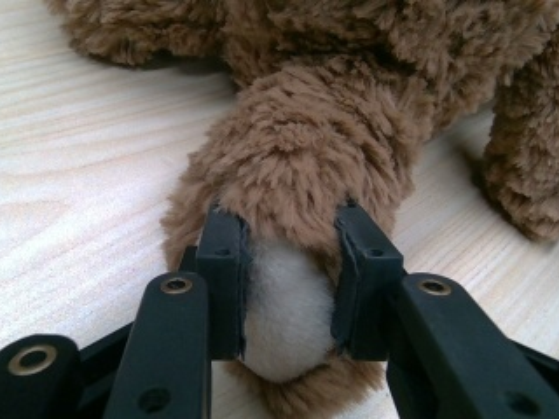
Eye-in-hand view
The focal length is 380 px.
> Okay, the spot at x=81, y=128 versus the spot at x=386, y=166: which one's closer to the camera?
The spot at x=386, y=166.
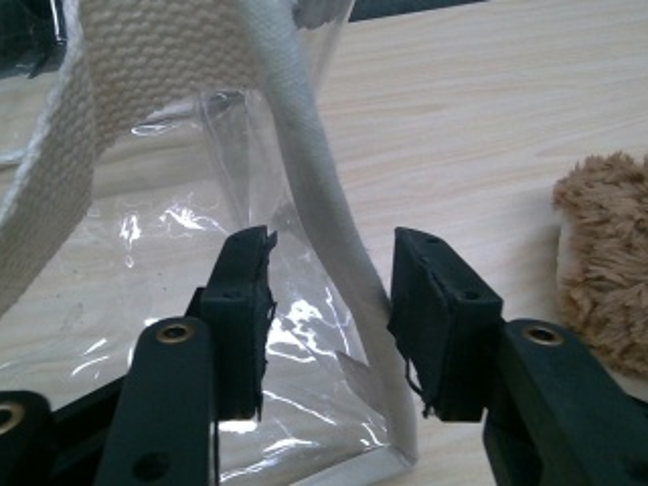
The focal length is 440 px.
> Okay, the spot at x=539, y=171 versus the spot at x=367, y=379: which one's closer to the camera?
The spot at x=367, y=379.
